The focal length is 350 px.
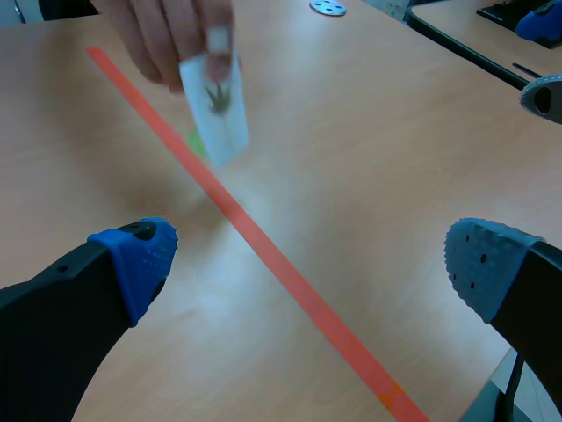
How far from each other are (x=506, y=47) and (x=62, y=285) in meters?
0.90

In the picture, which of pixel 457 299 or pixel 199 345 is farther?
pixel 457 299

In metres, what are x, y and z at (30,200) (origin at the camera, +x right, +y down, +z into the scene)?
(-0.224, -0.015, 0.301)

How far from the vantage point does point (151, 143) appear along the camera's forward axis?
36.4 centimetres

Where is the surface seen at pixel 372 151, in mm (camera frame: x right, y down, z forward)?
(106, -79, 412)

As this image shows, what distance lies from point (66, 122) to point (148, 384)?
28.6 cm

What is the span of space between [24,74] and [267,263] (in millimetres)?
366

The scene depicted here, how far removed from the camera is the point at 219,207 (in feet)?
1.08

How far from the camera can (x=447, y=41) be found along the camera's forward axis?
2.290ft

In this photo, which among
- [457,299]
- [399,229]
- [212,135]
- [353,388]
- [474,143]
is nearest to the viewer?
[353,388]

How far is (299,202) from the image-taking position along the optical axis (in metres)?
0.35

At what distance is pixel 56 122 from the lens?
0.36 meters

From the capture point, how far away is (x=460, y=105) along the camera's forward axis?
50.2cm

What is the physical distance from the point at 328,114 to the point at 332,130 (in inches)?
1.20

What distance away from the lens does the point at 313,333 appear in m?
0.27

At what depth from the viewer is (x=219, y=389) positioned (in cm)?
23.9

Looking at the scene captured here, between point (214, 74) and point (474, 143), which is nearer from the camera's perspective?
point (214, 74)

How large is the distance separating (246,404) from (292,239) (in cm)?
14.2

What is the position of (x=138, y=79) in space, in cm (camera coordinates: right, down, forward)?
(-18.0, -17.0, 42.3)

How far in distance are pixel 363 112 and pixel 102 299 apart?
43.2cm

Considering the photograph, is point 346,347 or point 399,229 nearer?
point 346,347

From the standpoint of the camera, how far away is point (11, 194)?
11.90 inches

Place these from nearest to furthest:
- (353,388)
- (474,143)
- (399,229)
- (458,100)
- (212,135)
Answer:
(353,388) → (212,135) → (399,229) → (474,143) → (458,100)
